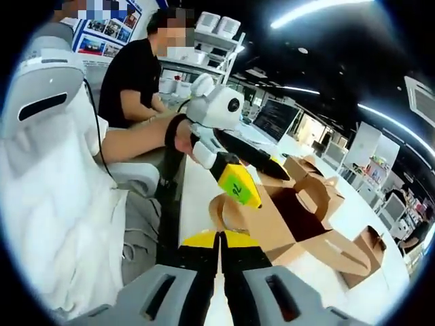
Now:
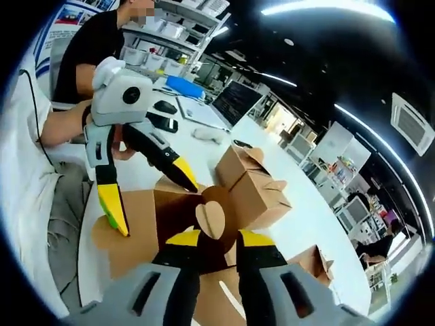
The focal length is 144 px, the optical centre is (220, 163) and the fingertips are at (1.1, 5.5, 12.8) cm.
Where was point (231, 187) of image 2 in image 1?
[296, 189]
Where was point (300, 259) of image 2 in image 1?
[360, 234]
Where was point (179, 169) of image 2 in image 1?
[276, 163]
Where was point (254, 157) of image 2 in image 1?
[310, 162]
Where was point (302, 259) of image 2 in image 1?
[362, 233]
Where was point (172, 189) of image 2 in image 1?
[271, 183]
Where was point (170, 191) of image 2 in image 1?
[270, 185]
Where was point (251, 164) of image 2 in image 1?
[309, 168]
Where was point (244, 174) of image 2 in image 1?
[306, 176]
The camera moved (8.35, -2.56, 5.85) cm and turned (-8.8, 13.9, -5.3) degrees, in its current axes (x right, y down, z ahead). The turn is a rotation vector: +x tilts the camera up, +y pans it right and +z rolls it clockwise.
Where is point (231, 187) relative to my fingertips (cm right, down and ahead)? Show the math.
Same point in image 1: (296, 189)
Lens distortion: too large to triangulate
Depth ≈ 31.9 cm
Right of the camera ≈ 2.6 cm
Down from the camera ≈ 5.2 cm
From the fingertips = (right, down, depth) - fingertips = (2.6, 5.2, 31.9) - (1.1, 5.5, 12.8) = (1.5, -0.3, 19.1) cm
Would closing now pinch that exact spot? no
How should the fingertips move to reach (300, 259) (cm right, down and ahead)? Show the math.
Same point in image 1: (360, 234)
Lens distortion: too large to triangulate
Depth ≈ 17.2 cm
Right of the camera ≈ 13.4 cm
Down from the camera ≈ 15.9 cm
From the fingertips = (right, down, depth) - fingertips = (13.4, 15.9, 17.2) - (1.1, 5.5, 12.8) = (12.3, 10.4, 4.4) cm
Would closing now pinch that exact spot? no
